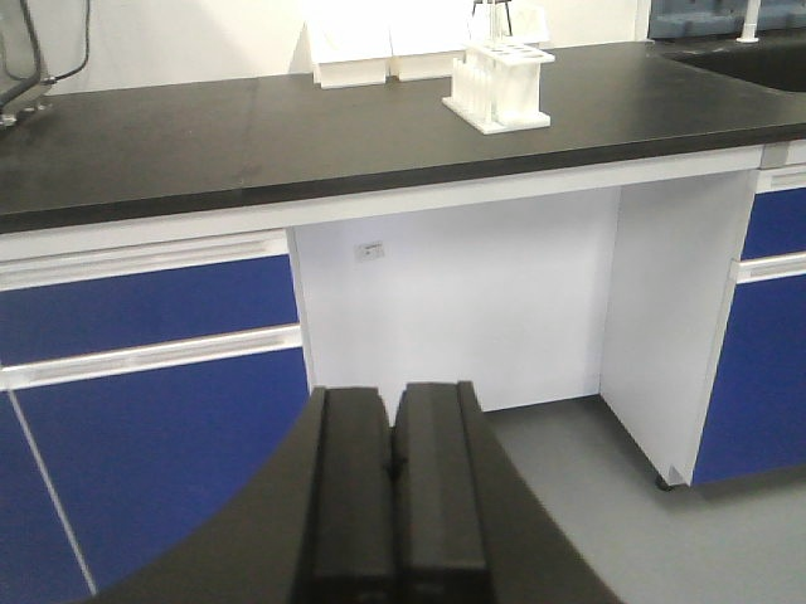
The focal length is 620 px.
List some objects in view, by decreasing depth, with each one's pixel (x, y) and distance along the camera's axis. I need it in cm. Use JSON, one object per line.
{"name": "black sink", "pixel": [775, 63], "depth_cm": 134.9}
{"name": "white box", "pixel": [349, 44], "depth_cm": 129.6}
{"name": "white wall outlet", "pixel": [370, 251], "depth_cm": 123.6}
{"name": "blue cabinet", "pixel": [756, 418], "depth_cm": 109.8}
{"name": "blue cabinet", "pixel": [136, 462], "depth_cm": 92.4}
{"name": "white plastic rack", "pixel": [495, 88], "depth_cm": 89.4}

